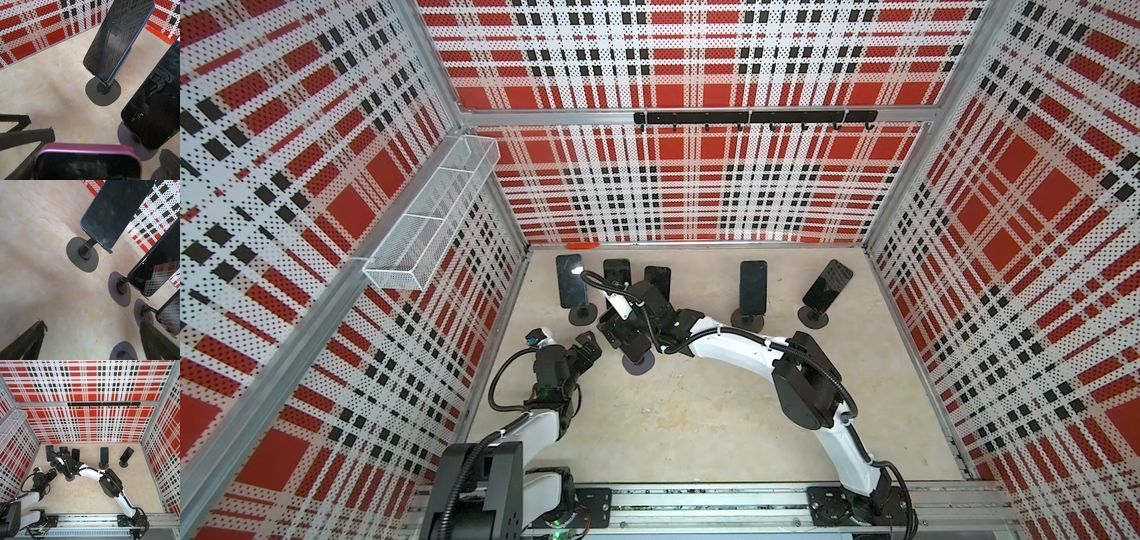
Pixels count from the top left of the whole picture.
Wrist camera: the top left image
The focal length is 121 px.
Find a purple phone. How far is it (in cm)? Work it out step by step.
Position in the image: (88, 173)
Edges: (35, 172), (141, 172)
Span in pixels = 141 - 35 = 106 px
True span ≈ 6.9 cm
Distance = focal length × true span / span in pixels = 121 × 6.9 / 106 = 7.9 cm
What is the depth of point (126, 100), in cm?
28.6
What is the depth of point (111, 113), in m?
0.269
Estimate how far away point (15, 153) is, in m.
0.226
